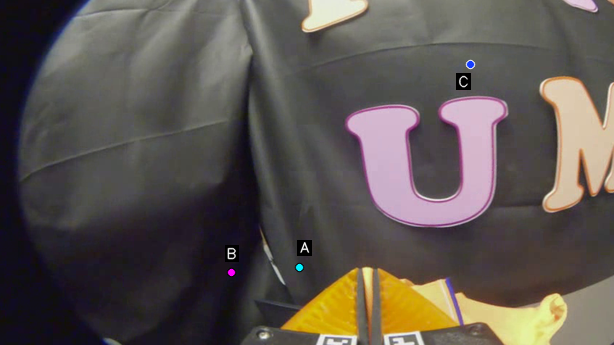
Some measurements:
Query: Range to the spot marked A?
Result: 577 mm
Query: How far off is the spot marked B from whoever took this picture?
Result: 495 mm
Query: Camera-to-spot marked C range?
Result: 309 mm
